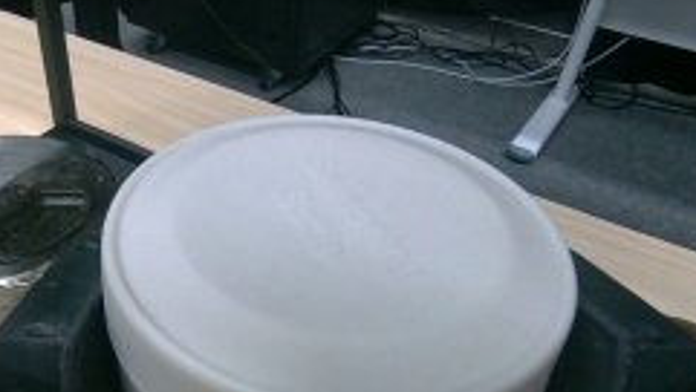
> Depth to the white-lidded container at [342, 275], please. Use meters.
0.071 m
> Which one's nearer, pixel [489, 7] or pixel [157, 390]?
pixel [157, 390]
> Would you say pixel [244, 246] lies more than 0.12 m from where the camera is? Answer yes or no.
no
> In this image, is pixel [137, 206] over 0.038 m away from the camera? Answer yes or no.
yes
